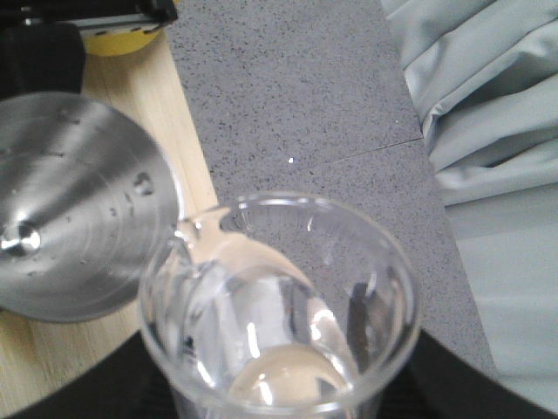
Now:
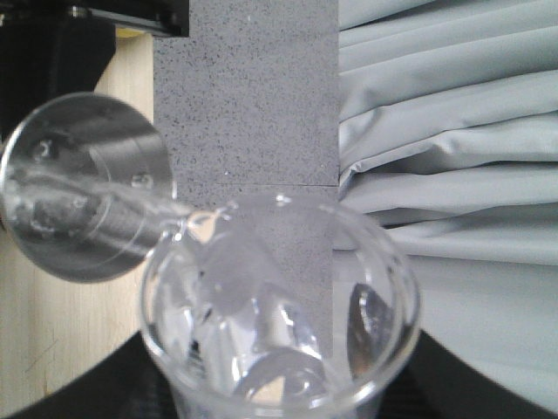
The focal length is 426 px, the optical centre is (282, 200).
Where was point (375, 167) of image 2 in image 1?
[459, 102]
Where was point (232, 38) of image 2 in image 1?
[255, 20]
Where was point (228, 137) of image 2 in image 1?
[282, 122]
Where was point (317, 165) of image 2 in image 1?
[391, 122]
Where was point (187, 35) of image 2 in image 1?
[175, 17]
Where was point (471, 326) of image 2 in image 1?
out of view
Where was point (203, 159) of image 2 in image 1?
[262, 153]
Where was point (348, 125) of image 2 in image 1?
[414, 68]
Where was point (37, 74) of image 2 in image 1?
moved
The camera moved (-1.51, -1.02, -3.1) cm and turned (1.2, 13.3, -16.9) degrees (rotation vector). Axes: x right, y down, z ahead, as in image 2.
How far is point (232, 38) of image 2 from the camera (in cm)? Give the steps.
In image 1: (255, 20)
Lens distortion: small
Without the rotation = (255, 20) rotated by (-1.2, -13.3, 16.9) degrees = (209, 11)
Disparity in y = 11 − 38 = -27 px
Pixels from centre = 11 − 200 = -189 px
Depth = (focal length × move down − pixels from centre × move ahead) ÷ disparity = (426 × (-1.02) − (-189) × (-3.1)) ÷ (-27) = (-434.52 − 585.9) ÷ (-27) = -1020.42 ÷ (-27) = 37.8 cm
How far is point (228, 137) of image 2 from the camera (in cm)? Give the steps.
In image 1: (282, 122)
Lens distortion: small
Without the rotation = (282, 122) rotated by (-1.2, -13.3, 16.9) degrees = (205, 118)
Disparity in x = 205 − 228 = -23 px
Pixels from centre = 205 − 282 = -77 px
Depth = (focal length × move right − pixels from centre × move ahead) ÷ disparity = (426 × (-1.51) − (-77) × (-3.1)) ÷ (-23) = (-643.26 − 238.7) ÷ (-23) = -881.96 ÷ (-23) = 38.3 cm
